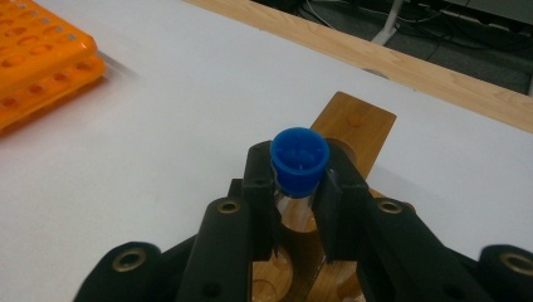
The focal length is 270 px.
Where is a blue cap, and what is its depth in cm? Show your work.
Pixel: (298, 147)
Edges: (299, 127), (299, 196)
Size in pixels = 196 − 127 = 69 px
Real size ≈ 2.2 cm
Distance from the camera = focal length × real size / size in pixels = 270 × 2.2 / 69 = 8.6 cm
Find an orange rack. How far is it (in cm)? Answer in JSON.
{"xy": [50, 63], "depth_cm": 22.8}
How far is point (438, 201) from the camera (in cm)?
20.9
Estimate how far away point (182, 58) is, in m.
0.312
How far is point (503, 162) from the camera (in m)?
0.234
